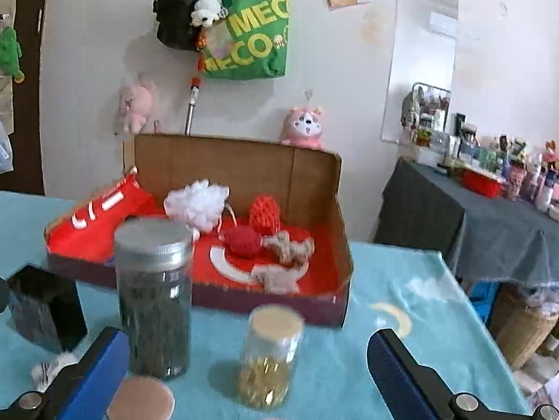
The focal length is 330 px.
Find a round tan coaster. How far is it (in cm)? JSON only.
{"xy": [141, 404], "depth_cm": 22.5}
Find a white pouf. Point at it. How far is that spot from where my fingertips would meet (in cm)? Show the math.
Where the fingertips would meet: pixel (248, 333), depth ≈ 12.9 cm
White pouf: pixel (197, 203), depth ≈ 48.4 cm
Forward = object depth − fingertip depth = 48.4 − 12.9 = 35.5 cm
Right of the fingertips ≈ -7.3 cm
Down from the fingertips ≈ -9.3 cm
Total distance = √(forward² + right² + down²) = √(35.5² + (-7.3)² + (-9.3)²) = 37.4 cm
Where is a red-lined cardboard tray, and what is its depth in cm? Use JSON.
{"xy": [335, 300], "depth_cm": 31.1}
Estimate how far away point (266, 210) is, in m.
0.50
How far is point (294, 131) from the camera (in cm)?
125.4
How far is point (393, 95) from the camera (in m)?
1.20
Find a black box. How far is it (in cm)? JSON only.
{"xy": [46, 308], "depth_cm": 23.4}
